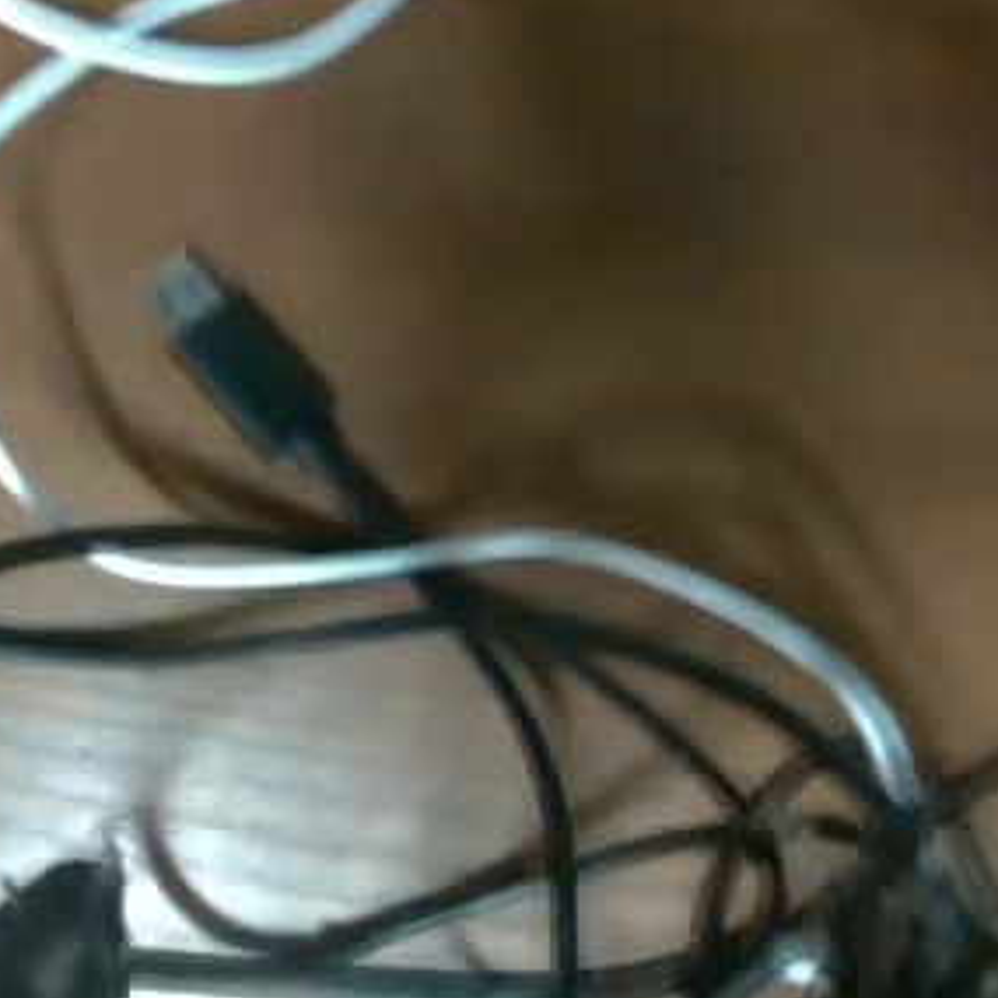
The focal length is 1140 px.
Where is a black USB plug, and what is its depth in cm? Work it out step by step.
Pixel: (243, 358)
Opposite edges: (159, 280), (323, 444)
Apparent size = √((323 − 159)² + (444 − 280)²) = 232 px
Physical size ≈ 4.1 cm
Distance = focal length × physical size / apparent size = 1140 × 4.1 / 232 = 20.1 cm
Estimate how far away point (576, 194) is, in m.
0.208
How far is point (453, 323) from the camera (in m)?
0.207
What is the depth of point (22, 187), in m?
0.202
